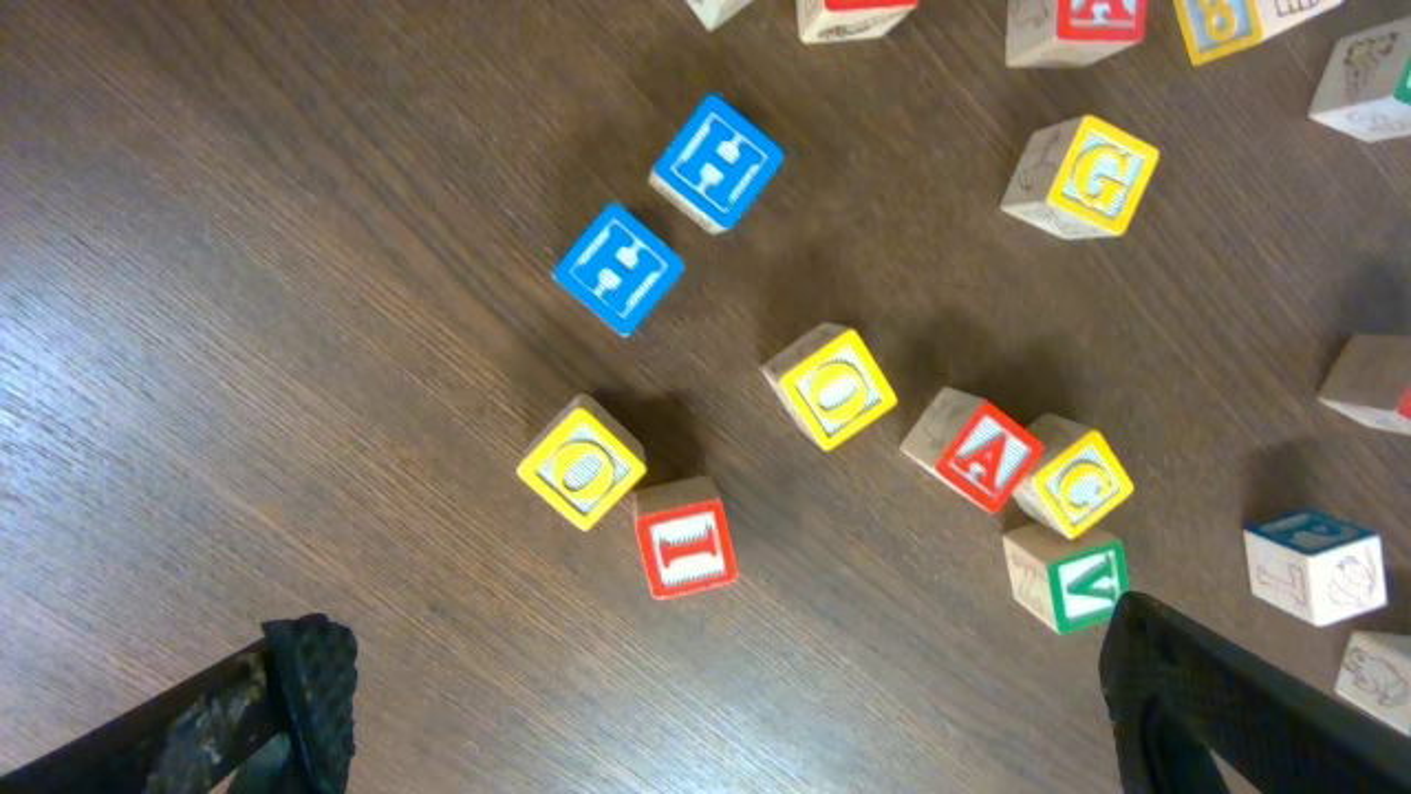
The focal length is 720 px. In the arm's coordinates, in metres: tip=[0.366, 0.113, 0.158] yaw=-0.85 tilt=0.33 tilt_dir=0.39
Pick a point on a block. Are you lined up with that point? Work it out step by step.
Block: pixel (585, 464)
Where the gripper would land: (650, 425)
Error right in the image ≈ -0.022 m
Error up in the image ≈ -0.006 m
Image right, in the arm's axes = (cos(yaw), sin(yaw)) = (cos(-0.85), sin(-0.85)) = (0.660, -0.751)
Image up, in the arm's axes = (-sin(yaw), cos(yaw)) = (0.751, 0.660)
Move = error right * image right + error up * image up = -0.022 * (0.660, -0.751) + (-0.006) * (0.751, 0.660) = (-0.019, 0.013) m
New position = tip + move = (0.366, 0.113) + (-0.019, 0.013) = (0.347, 0.126) m
Distance to move = sqrt((-0.019)^2 + 0.013^2) = 0.023 m
Lined up (within 0.02 m)? 0.023 >= 0.02, so no
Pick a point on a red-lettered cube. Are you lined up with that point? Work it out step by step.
Red-lettered cube: pixel (684, 528)
Where the gripper would land: (650, 425)
Error right in the image ≈ 0.010 m
Error up in the image ≈ -0.029 m
Image right, in the arm's axes = (cos(yaw), sin(yaw)) = (cos(-0.85), sin(-0.85)) = (0.660, -0.751)
Image up, in the arm's axes = (-sin(yaw), cos(yaw)) = (0.751, 0.660)
Move = error right * image right + error up * image up = 0.010 * (0.660, -0.751) + (-0.029) * (0.751, 0.660) = (-0.015, -0.027) m
New position = tip + move = (0.366, 0.113) + (-0.015, -0.027) = (0.351, 0.086) m
Distance to move = sqrt((-0.015)^2 + (-0.027)^2) = 0.031 m
Lined up (within 0.02 m)? 0.031 >= 0.02, so no
